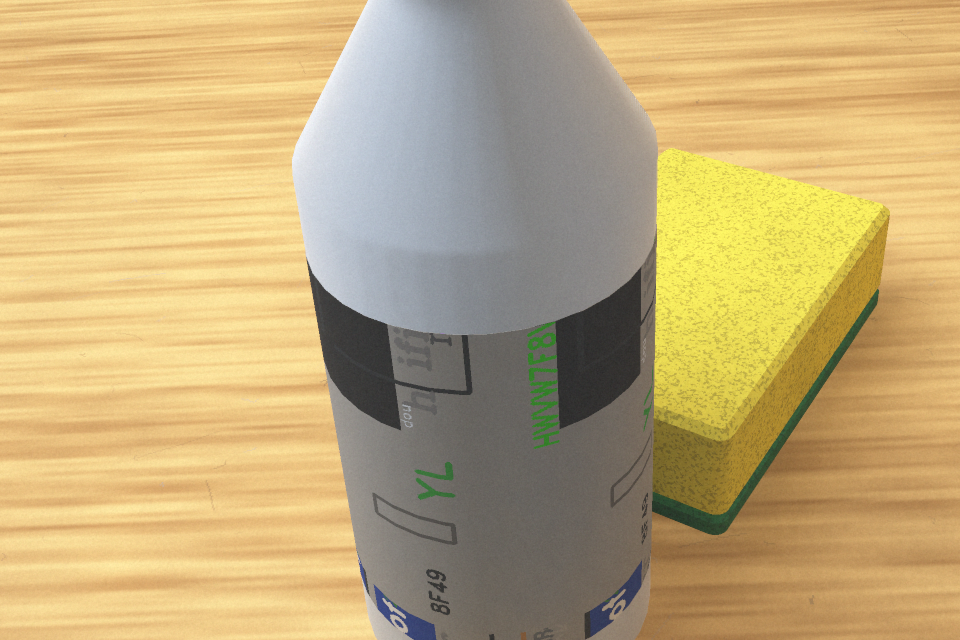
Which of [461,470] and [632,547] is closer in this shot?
[461,470]

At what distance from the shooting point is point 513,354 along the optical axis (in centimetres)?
24.4

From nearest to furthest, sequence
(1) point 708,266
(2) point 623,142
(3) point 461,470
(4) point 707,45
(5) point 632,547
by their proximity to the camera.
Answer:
(2) point 623,142
(3) point 461,470
(5) point 632,547
(1) point 708,266
(4) point 707,45

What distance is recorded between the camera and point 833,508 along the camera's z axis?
343 millimetres

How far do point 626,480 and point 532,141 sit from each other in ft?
0.268

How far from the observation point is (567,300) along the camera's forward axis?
9.50 inches

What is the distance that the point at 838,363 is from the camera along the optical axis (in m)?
0.385

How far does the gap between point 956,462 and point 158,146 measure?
11.43 inches

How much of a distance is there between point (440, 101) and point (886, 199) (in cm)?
25.5

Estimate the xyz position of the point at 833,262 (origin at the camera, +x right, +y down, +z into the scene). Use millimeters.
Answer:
(91, -15, 364)

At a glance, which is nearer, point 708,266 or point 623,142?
point 623,142

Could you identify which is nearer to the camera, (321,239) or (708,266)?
(321,239)

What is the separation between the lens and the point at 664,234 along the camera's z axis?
37.9cm

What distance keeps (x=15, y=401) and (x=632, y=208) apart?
0.222m

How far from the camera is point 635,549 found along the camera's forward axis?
0.297m

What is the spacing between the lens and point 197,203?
468mm

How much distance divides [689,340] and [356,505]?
9.8 centimetres

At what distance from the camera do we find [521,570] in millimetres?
279

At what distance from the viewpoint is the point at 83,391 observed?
396 millimetres

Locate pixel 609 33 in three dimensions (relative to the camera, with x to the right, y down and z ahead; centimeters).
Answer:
(5.0, -11.0, 54.3)

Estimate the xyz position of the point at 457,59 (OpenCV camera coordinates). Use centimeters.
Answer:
(-0.4, -4.2, 22.6)

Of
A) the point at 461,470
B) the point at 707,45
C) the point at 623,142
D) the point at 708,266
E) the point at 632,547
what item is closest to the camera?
the point at 623,142

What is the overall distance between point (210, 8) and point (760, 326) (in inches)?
12.76
